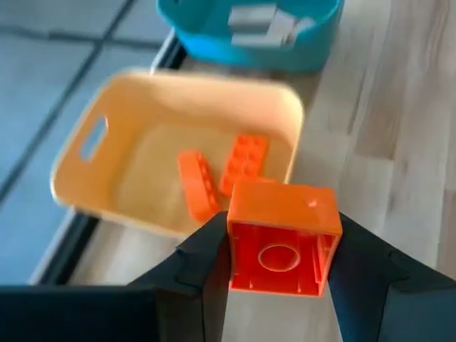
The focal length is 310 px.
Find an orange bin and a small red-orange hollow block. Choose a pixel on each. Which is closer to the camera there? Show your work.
Orange bin: pixel (167, 113), depth ≈ 34.4 cm
Small red-orange hollow block: pixel (195, 176), depth ≈ 29.2 cm
Comparison: 29.2 < 34.4
Closer to the camera: small red-orange hollow block
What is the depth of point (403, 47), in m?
0.349
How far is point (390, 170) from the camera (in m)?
0.290
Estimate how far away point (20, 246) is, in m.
1.299
